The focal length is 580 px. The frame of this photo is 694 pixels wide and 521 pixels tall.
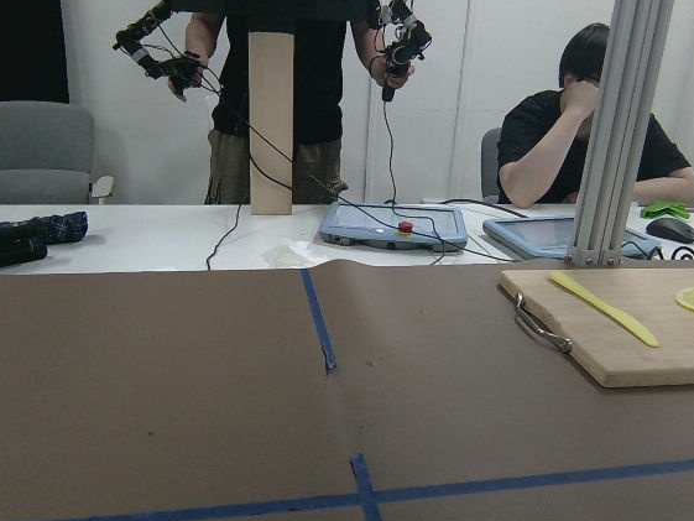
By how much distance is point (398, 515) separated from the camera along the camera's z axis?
358 mm

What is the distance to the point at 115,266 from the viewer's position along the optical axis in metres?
0.985

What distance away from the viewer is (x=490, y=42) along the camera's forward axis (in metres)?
2.576

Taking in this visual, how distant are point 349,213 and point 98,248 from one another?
51.0 cm

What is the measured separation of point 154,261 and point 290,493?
72.9 cm

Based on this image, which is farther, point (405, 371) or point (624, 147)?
point (624, 147)

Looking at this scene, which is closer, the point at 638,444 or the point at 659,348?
the point at 638,444

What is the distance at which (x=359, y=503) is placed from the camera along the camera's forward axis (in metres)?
0.367

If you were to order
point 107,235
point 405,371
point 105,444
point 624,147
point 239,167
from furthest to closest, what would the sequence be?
point 239,167
point 107,235
point 624,147
point 405,371
point 105,444

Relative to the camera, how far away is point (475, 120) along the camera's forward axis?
105.88 inches

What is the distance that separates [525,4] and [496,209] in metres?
1.592

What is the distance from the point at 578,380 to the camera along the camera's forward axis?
514mm

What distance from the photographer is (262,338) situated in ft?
1.843

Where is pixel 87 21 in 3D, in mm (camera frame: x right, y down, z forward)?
(-1022, -940, 2241)

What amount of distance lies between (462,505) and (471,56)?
2.509m

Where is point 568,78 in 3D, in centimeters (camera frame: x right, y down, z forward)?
(58.2, -47.8, 150.2)

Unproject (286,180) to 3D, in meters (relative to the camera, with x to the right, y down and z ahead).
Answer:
(-0.138, -0.183, 1.305)

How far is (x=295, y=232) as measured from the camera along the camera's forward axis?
1.213m

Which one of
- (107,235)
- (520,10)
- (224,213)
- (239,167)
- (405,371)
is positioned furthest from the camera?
(520,10)

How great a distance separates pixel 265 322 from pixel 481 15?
234.6 centimetres

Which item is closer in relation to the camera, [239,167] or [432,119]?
[239,167]

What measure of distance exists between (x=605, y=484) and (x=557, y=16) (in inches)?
104.71

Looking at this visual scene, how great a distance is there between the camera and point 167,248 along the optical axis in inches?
42.58
